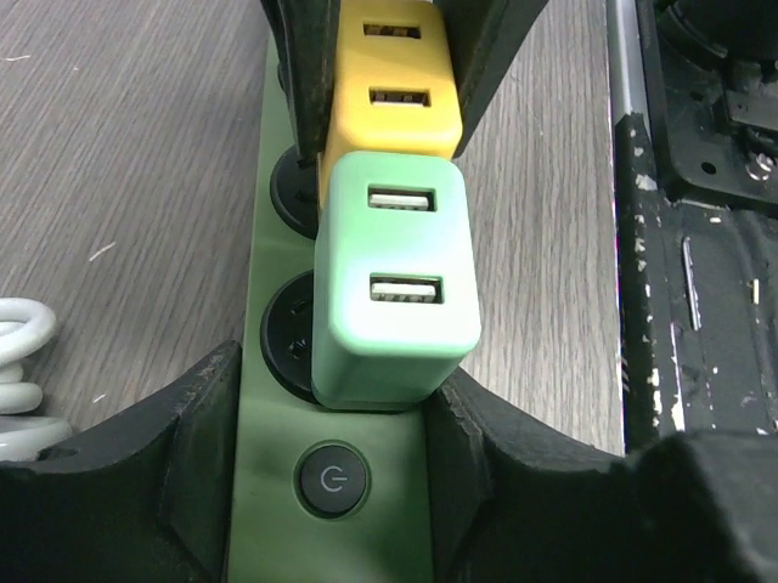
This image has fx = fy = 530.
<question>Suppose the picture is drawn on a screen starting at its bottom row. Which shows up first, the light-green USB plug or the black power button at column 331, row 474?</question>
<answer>The black power button</answer>
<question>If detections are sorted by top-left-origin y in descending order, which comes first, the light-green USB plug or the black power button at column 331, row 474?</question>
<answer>The black power button</answer>
